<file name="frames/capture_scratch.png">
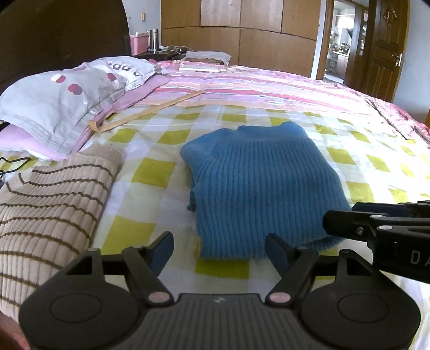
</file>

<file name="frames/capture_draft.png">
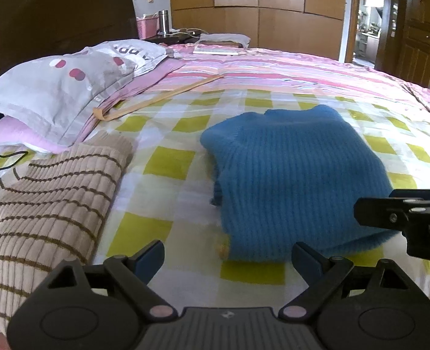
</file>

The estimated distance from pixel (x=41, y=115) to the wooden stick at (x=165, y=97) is 29.2 cm.
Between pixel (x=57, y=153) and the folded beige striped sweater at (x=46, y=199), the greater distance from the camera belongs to pixel (x=57, y=153).
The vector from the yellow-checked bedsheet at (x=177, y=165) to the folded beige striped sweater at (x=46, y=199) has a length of 16.9 cm.
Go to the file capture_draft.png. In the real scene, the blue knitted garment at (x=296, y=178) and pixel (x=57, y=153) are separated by 36.8 cm, point to point.
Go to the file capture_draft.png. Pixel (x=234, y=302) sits 16.0 cm from the camera.
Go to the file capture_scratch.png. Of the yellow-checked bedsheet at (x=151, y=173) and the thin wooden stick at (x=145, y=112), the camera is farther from the thin wooden stick.
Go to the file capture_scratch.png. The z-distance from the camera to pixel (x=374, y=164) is 34.9 cm.
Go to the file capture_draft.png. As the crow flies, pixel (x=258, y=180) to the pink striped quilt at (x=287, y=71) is 67.2 cm.
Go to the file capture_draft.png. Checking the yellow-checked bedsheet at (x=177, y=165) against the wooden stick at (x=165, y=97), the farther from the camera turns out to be the wooden stick.
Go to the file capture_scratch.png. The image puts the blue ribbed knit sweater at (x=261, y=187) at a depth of 20.5 cm.
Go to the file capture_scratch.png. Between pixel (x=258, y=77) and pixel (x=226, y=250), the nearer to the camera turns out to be pixel (x=226, y=250).
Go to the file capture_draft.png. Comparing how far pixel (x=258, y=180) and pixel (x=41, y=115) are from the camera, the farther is pixel (x=41, y=115).
